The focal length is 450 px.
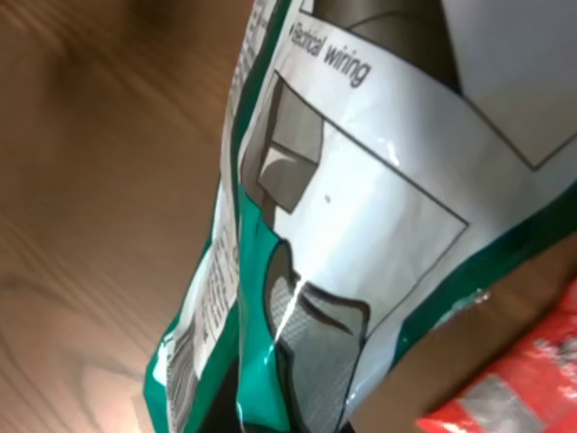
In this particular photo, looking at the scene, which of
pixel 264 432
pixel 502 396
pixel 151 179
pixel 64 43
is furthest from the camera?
pixel 64 43

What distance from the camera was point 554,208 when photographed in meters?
0.075

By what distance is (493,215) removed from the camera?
0.074 m

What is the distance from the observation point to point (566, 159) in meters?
0.072

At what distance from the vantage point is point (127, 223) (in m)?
0.384

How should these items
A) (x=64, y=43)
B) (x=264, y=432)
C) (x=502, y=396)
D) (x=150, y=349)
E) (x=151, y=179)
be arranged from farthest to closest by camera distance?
(x=64, y=43)
(x=151, y=179)
(x=150, y=349)
(x=502, y=396)
(x=264, y=432)

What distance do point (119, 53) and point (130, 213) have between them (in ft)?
0.528

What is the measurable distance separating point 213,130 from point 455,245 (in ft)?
1.123

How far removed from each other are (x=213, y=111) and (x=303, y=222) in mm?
342

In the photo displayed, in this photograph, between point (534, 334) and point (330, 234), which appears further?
point (534, 334)

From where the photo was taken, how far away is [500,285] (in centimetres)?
34.3

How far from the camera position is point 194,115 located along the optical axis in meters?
0.401

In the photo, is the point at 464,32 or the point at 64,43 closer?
the point at 464,32

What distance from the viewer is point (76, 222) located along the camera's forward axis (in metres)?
0.390

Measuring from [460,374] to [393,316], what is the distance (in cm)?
29.3

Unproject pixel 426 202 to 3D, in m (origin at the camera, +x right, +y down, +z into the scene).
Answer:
(0.022, -0.002, 0.073)

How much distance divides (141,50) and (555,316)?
40.9cm

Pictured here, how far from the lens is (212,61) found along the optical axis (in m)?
0.410

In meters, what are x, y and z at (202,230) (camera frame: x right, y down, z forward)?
(-0.073, 0.012, 0.375)

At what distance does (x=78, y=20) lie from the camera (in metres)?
0.439

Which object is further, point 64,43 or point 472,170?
point 64,43

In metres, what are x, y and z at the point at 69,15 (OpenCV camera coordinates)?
(-0.220, -0.202, 0.441)
